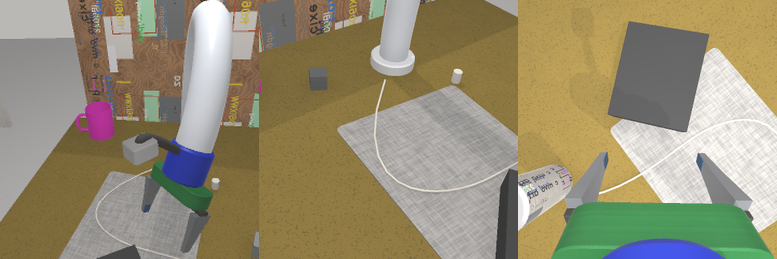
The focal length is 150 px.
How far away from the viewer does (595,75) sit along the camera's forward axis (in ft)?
0.984

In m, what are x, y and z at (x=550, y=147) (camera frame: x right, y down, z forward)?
(-0.205, 0.040, 0.302)

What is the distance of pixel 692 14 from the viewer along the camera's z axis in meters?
0.291

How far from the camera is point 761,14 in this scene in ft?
0.930

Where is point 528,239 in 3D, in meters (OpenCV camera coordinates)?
(-0.251, 0.233, 0.301)

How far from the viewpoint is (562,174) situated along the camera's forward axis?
0.274 metres

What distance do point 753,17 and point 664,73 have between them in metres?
0.211

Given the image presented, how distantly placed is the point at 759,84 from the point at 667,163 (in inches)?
9.04

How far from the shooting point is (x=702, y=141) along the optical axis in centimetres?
28.3

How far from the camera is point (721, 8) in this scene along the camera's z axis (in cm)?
28.8

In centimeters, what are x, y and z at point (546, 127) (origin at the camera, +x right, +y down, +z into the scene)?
(-21.5, -0.3, 30.4)

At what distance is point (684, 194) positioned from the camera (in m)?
0.283

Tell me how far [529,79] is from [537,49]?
2.67 inches

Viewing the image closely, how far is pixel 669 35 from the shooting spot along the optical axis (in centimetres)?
24.8

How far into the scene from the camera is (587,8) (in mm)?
304
